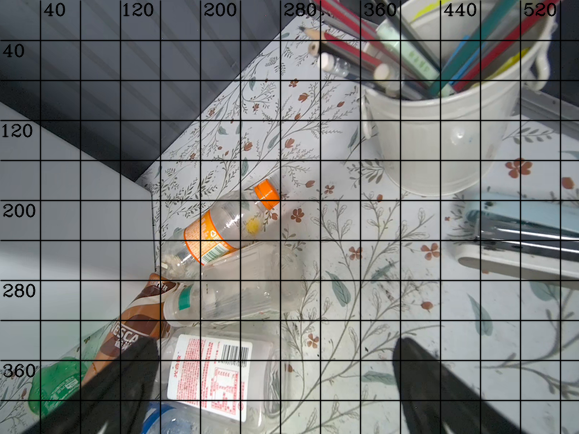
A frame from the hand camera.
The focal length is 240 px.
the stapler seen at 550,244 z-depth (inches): 6.2
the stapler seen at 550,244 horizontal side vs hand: right
